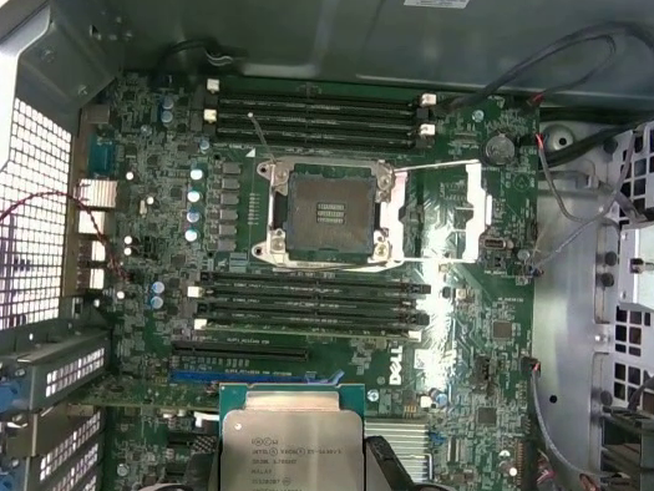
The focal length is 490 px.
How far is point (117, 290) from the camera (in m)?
0.33
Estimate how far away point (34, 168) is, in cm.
25.5
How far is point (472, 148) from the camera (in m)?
0.34
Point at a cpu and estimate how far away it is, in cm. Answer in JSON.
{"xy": [290, 474], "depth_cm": 14.2}
